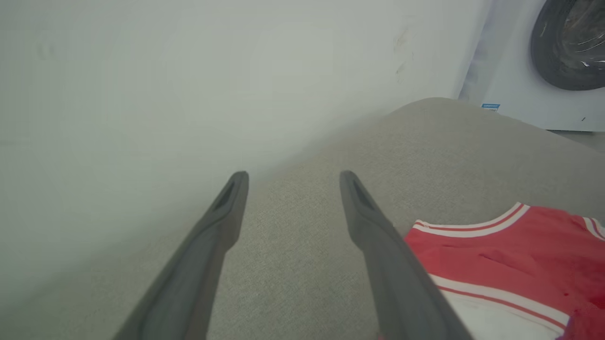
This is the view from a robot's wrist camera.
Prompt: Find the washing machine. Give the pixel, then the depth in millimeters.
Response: (543, 61), 806mm

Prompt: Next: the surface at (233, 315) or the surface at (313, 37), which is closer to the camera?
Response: the surface at (233, 315)

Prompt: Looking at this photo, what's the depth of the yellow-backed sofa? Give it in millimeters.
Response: not visible

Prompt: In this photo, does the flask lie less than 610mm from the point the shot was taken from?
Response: flask not visible

